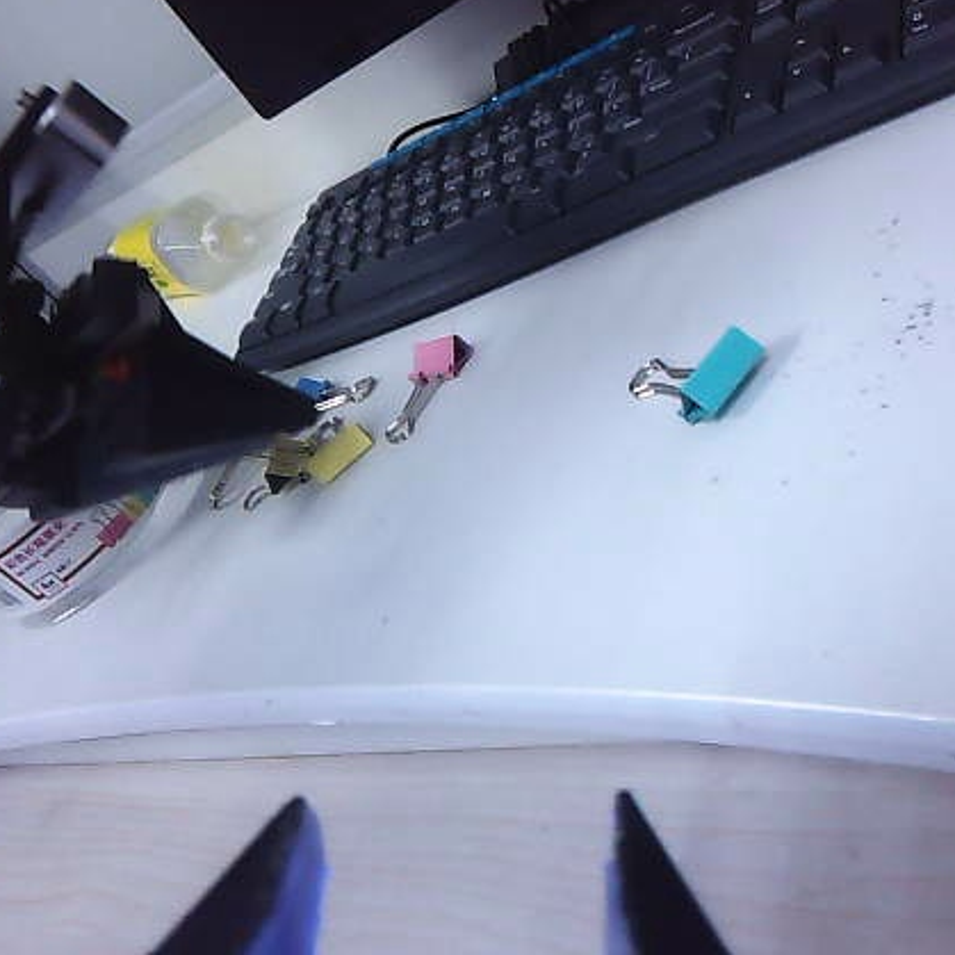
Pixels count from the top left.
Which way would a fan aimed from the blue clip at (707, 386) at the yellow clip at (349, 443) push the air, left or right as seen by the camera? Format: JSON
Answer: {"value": "left"}
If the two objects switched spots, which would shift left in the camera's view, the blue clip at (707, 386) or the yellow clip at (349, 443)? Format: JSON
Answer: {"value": "the blue clip"}
